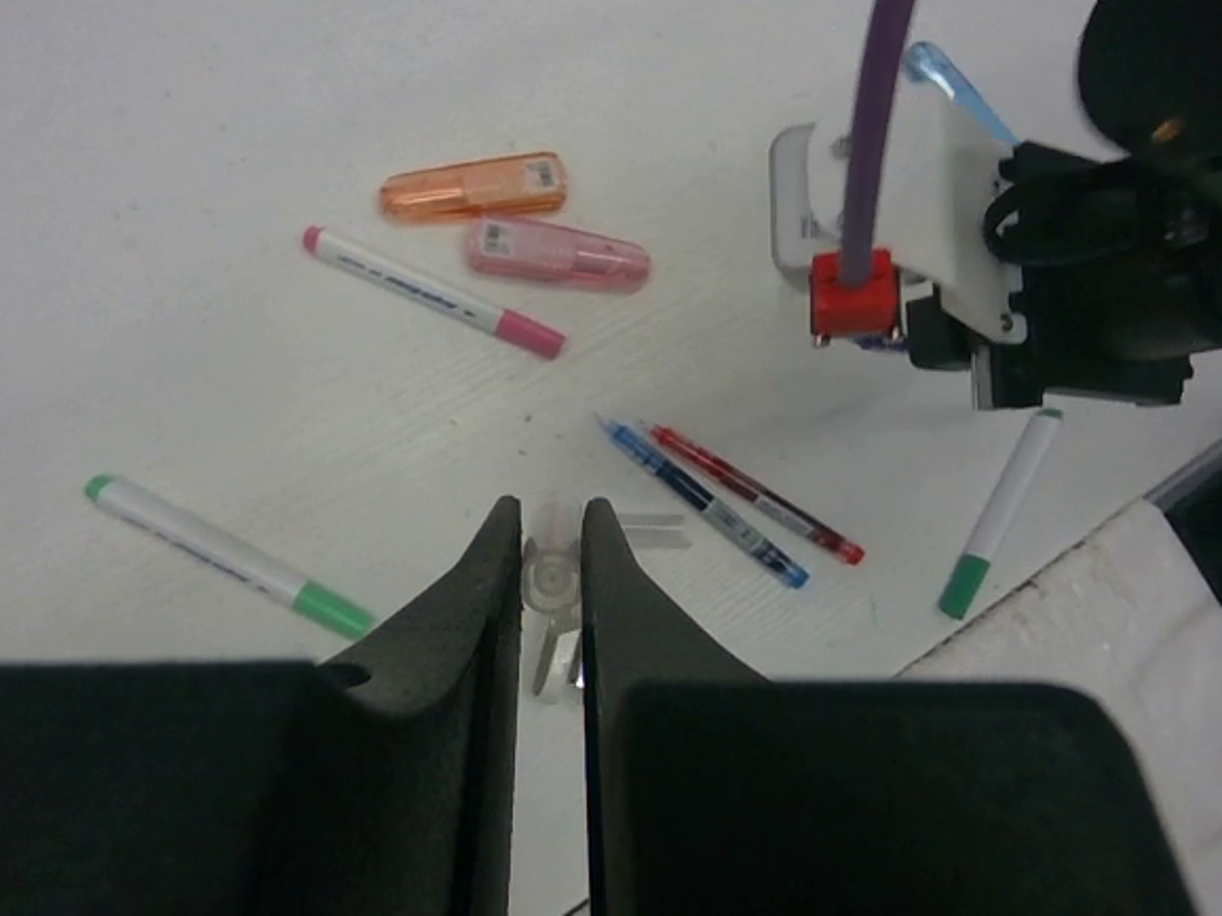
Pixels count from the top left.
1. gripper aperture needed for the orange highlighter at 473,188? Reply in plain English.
0.025 metres
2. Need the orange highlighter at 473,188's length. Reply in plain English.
0.084 metres end to end.
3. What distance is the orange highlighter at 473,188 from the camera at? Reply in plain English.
Looks like 0.372 metres.
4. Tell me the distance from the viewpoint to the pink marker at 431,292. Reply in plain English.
Somewhere near 0.363 metres.
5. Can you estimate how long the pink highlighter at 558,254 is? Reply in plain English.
Approximately 0.085 metres.
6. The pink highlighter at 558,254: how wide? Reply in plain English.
Looks like 0.026 metres.
